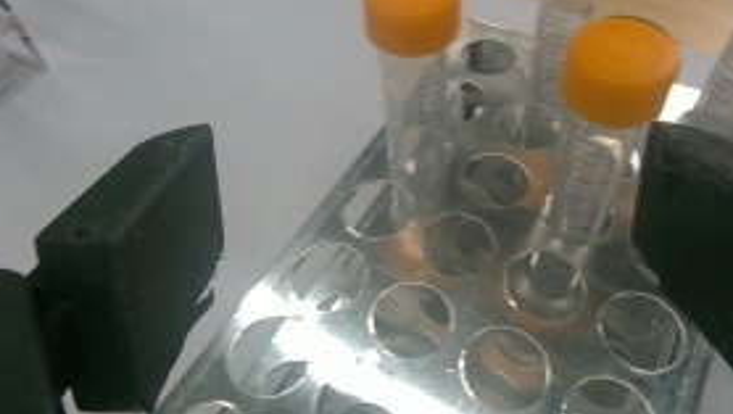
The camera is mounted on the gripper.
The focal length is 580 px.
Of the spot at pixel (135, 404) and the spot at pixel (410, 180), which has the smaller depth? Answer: spot at pixel (135, 404)
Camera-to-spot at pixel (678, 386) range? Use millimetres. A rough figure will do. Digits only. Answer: 123
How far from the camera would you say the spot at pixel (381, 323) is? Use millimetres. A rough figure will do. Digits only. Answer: 137
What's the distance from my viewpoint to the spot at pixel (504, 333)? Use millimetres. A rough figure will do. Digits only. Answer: 133
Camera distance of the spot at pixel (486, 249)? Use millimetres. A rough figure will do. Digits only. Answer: 146
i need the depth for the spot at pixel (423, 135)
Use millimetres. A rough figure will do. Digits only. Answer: 148
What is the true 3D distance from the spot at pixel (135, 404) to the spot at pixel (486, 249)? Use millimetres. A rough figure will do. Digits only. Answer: 93
